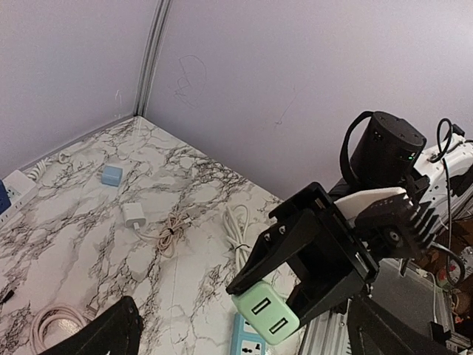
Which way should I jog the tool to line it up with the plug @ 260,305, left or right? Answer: Right
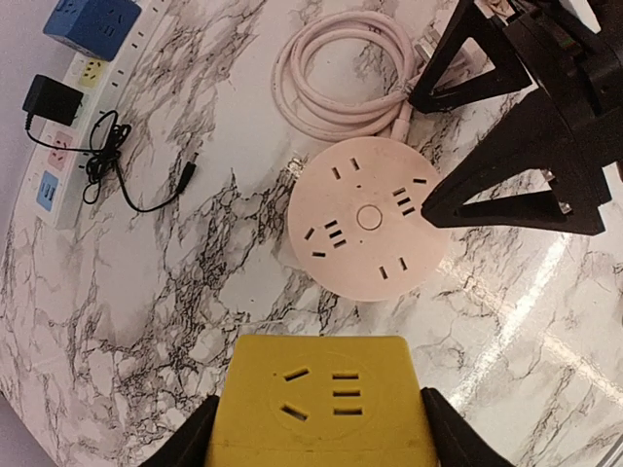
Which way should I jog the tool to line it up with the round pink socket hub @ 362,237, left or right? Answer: Right
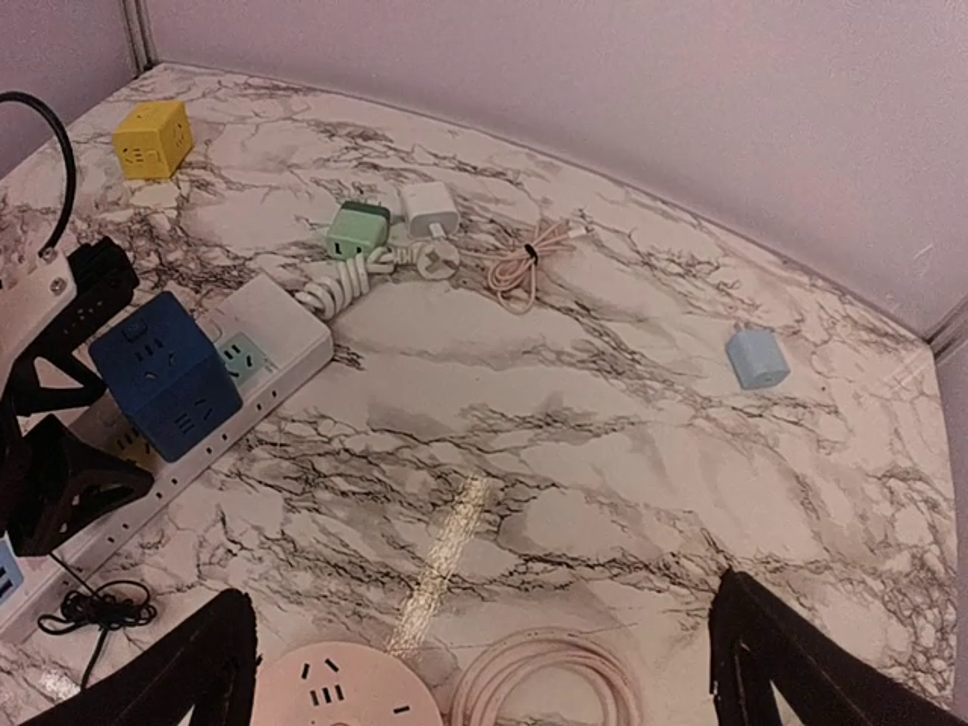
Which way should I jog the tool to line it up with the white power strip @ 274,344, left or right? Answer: Left
